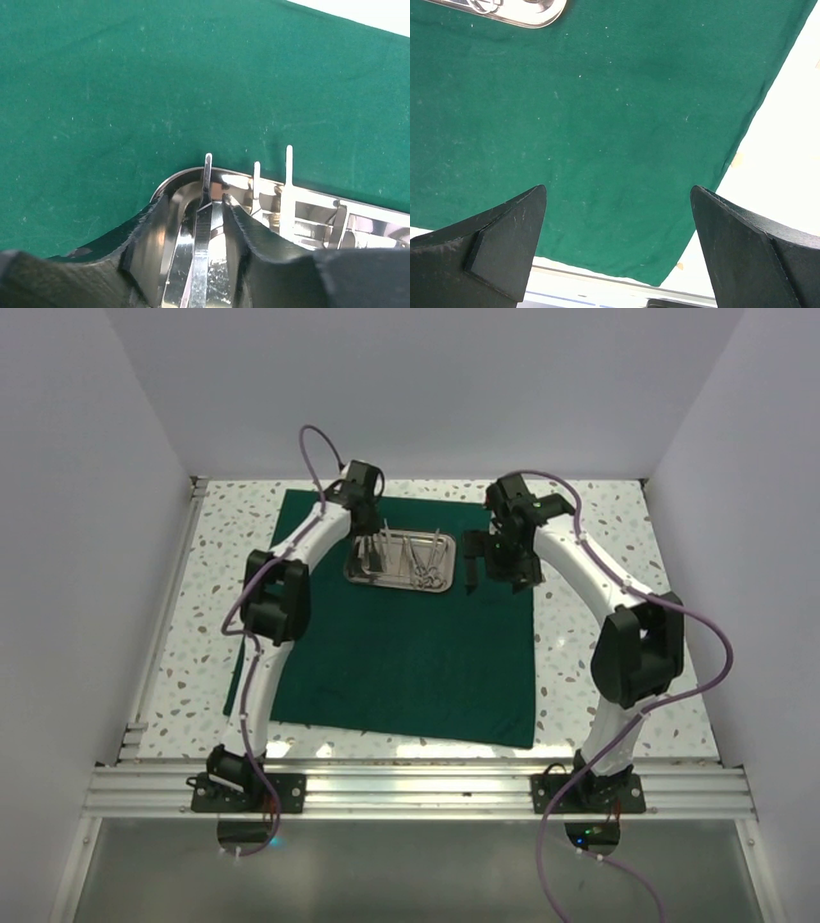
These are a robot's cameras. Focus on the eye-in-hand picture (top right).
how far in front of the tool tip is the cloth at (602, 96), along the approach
Approx. 12 cm.
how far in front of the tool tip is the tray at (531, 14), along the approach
Approx. 14 cm.
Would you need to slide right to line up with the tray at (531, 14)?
nope
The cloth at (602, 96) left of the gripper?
yep
